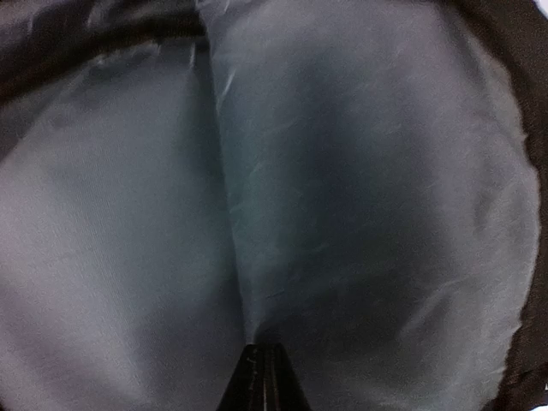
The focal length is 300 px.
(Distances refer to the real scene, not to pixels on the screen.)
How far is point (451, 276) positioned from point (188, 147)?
110mm

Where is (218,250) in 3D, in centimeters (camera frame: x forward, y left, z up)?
(9.8, 1.7, -1.5)

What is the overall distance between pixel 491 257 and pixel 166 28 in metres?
0.161

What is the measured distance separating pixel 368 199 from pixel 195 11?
0.311 feet

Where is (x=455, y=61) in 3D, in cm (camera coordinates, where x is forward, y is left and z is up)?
(9.4, -7.8, 6.0)

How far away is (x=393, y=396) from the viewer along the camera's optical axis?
0.314 ft

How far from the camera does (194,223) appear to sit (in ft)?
0.318

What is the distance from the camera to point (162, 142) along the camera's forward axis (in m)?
0.095

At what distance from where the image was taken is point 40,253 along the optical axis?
0.091 metres

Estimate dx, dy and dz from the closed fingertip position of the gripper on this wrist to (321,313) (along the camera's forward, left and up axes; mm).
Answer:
(4, -17, 14)

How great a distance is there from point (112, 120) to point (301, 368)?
11.3cm

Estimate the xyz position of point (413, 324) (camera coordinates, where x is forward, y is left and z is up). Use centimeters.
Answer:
(9.8, -5.6, -4.6)

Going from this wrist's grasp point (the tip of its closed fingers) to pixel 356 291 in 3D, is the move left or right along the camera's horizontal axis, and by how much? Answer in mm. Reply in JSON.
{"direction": "right", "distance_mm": 29}

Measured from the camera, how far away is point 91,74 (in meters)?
0.094

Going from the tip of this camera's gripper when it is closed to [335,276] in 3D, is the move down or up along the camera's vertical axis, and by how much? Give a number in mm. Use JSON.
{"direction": "up", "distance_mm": 27}

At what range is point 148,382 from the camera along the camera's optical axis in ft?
0.299

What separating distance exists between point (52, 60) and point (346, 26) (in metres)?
0.118

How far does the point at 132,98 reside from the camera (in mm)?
95

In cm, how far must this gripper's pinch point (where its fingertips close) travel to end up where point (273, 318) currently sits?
1.3

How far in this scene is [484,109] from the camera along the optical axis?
0.315 ft

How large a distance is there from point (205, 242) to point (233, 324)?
0.099 feet

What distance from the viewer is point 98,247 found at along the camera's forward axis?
0.310ft
